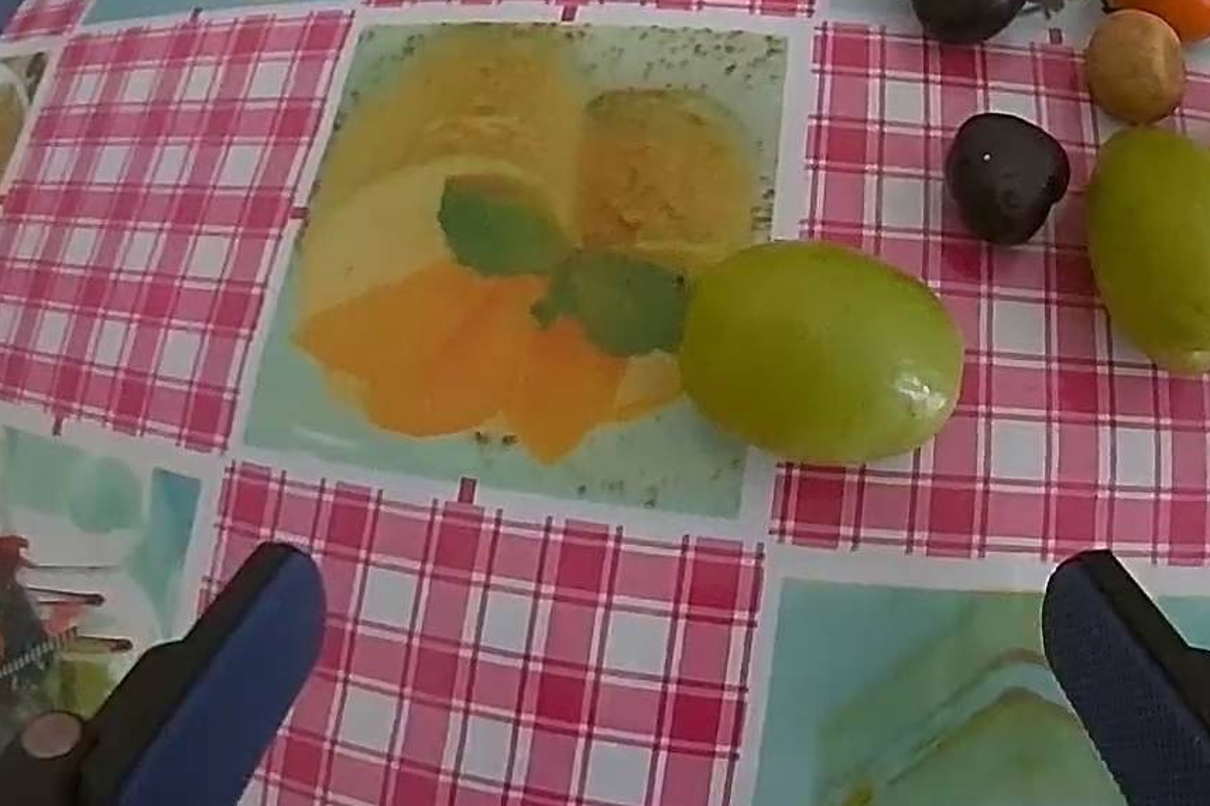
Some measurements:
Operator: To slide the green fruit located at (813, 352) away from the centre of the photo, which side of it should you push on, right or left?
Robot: Left.
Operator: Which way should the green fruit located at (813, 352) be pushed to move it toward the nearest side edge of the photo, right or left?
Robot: Right.
